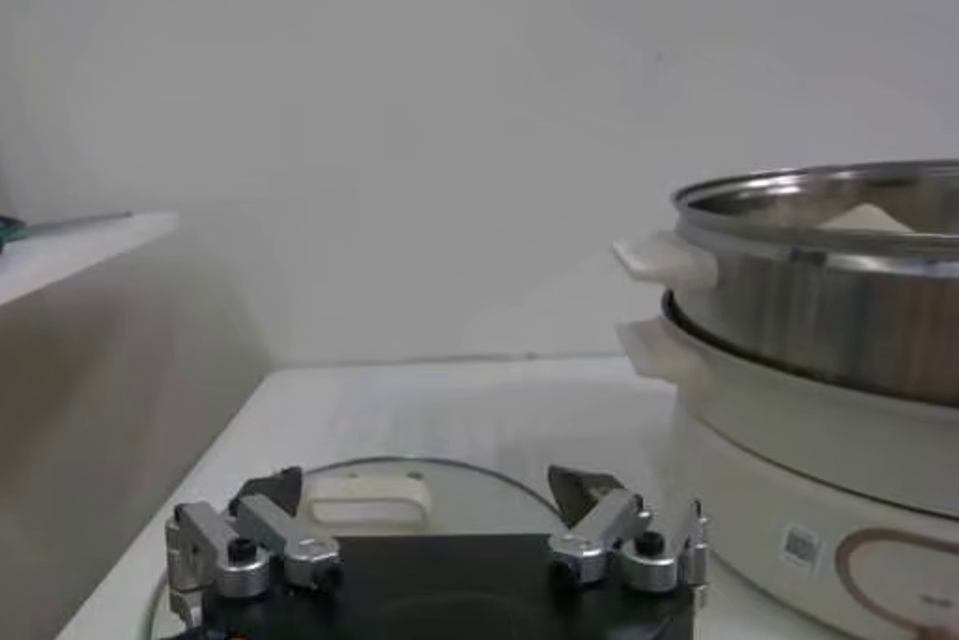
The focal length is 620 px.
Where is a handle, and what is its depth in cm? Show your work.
Location: (660, 259)
Opposite edges: (619, 260), (716, 260)
Span in the image = 716 - 619 = 97 px
Physical span ≈ 5.2 cm
Depth = focal length · physical span / span in the image = 620 · 5.2 / 97 = 33.2 cm
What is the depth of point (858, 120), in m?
0.61
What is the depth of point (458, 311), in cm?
72.1
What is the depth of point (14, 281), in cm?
39.1
